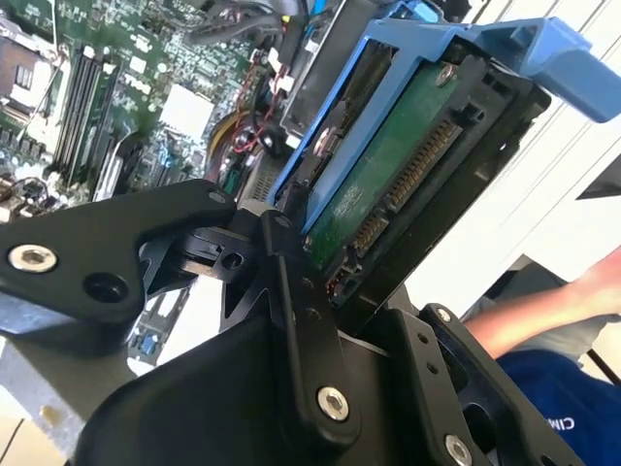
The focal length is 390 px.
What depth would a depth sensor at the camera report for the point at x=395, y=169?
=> around 10.0 centimeters
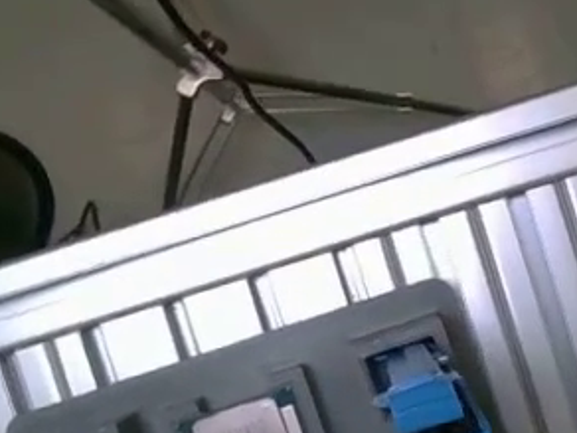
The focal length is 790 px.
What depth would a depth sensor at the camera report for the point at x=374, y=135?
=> around 113.7 centimeters
